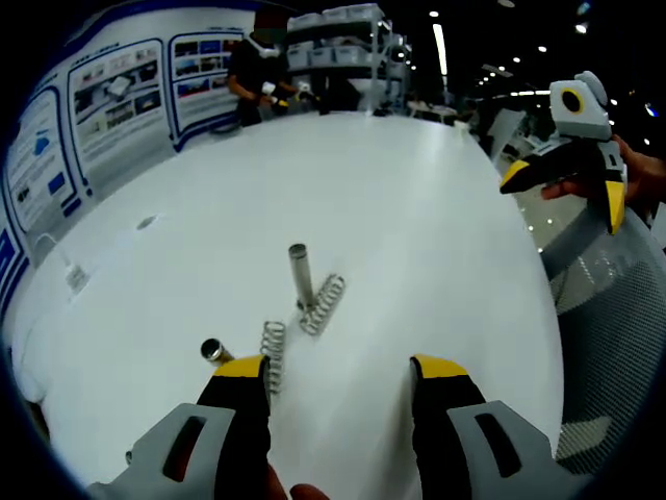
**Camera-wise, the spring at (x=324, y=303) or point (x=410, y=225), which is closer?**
The spring at (x=324, y=303).

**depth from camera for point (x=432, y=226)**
25.1 cm.

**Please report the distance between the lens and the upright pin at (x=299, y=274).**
14.1 cm.

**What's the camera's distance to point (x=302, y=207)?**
28.2 cm.

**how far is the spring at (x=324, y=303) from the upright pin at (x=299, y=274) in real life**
4.2 cm.

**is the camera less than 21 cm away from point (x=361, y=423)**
Yes.

